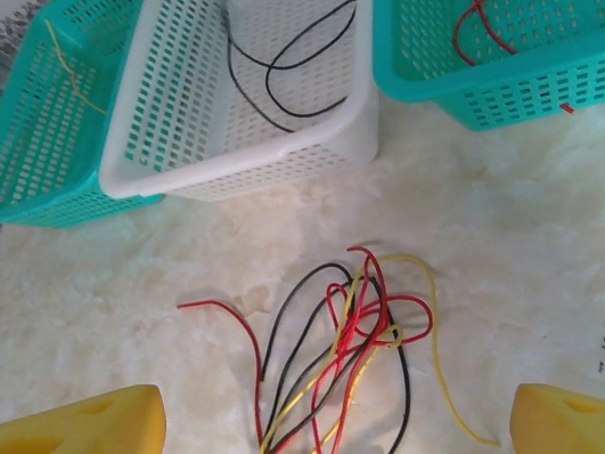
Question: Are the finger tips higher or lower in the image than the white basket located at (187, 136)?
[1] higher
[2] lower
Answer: 2

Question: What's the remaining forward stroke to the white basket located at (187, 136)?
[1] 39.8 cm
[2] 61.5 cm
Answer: 1

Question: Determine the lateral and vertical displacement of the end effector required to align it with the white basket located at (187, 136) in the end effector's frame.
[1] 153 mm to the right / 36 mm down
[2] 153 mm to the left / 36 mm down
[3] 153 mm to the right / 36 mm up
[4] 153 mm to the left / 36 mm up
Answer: 2

